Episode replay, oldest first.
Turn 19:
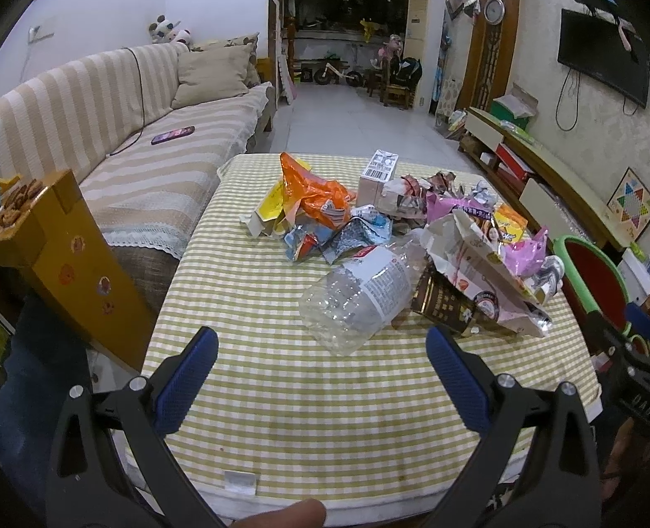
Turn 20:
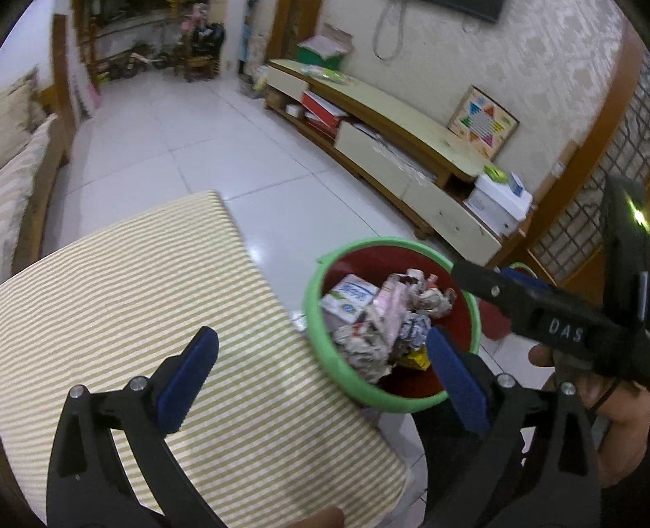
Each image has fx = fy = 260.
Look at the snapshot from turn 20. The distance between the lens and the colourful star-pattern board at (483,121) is 92.9 cm.
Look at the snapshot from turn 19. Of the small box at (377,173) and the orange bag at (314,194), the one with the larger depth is the small box.
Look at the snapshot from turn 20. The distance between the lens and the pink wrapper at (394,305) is 35.8 cm.
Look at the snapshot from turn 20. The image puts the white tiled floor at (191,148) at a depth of 119.4 cm.
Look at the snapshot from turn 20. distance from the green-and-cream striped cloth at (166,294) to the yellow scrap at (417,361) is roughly 36.0 cm
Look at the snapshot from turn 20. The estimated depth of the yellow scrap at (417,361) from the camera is 35.5 cm.
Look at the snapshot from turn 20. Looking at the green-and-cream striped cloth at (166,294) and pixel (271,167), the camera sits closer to the green-and-cream striped cloth at (166,294).
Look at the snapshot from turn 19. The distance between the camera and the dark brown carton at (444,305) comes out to 19.7 cm.
